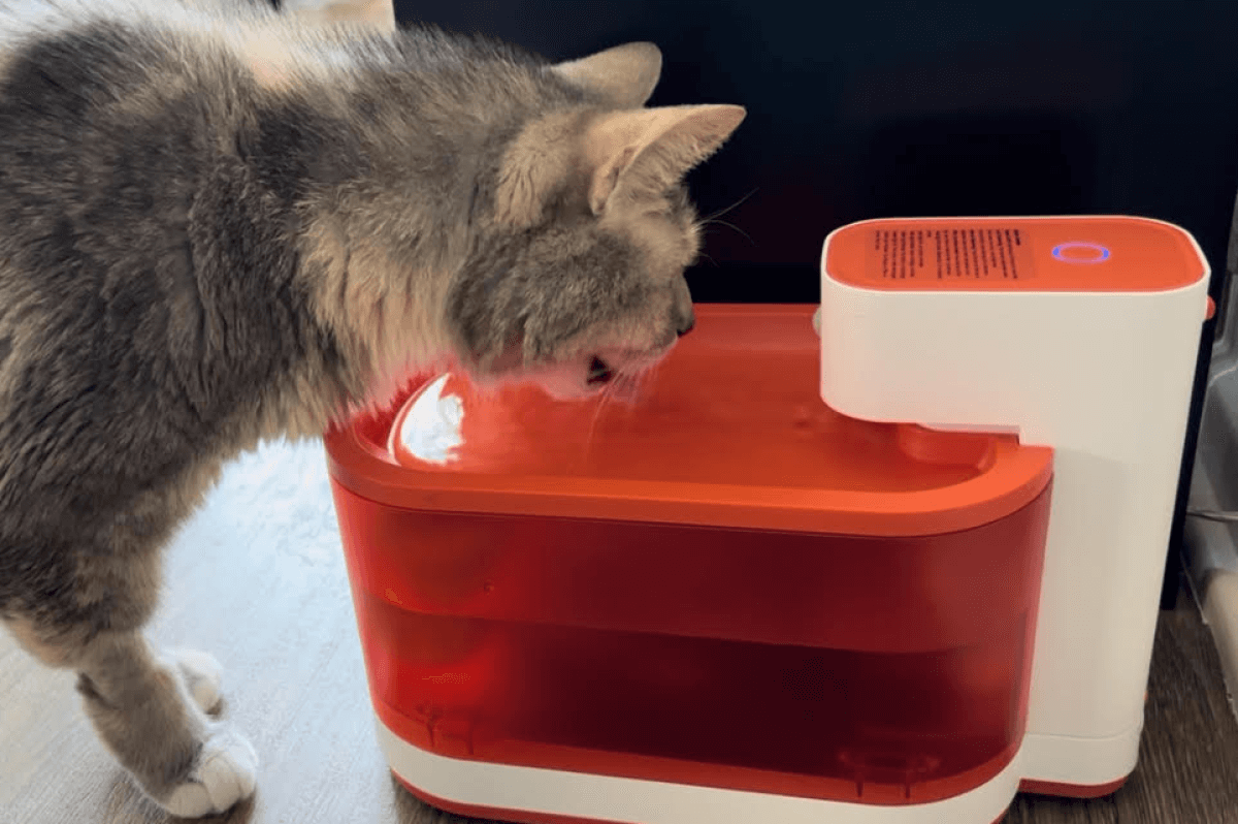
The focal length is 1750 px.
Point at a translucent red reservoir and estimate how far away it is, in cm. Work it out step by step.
Position in the image: (698, 578)
Edges: (347, 539), (1035, 608)
Size in pixels = √((1035 − 347)² + (608 − 539)²) = 691 px
Physical size ≈ 23.2 cm
Depth = focal length × physical size / size in pixels = 1750 × 23.2 / 691 = 58.8 cm
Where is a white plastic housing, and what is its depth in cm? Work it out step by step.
Position in the image: (1102, 464)
Edges: (978, 221), (1132, 766)
Size in pixels = √((1132 − 978)² + (766 − 221)²) = 566 px
Physical size ≈ 18.0 cm
Depth = focal length × physical size / size in pixels = 1750 × 18.0 / 566 = 55.7 cm
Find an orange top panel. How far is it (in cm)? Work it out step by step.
Position in the image: (688, 445)
Edges: (327, 440), (1050, 454)
Size in pixels = √((1050 − 327)² + (454 − 440)²) = 723 px
Physical size ≈ 25.2 cm
Depth = focal length × physical size / size in pixels = 1750 × 25.2 / 723 = 61.0 cm
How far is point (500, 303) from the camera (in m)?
0.562
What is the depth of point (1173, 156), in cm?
64.0
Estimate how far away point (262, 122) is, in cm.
56.1
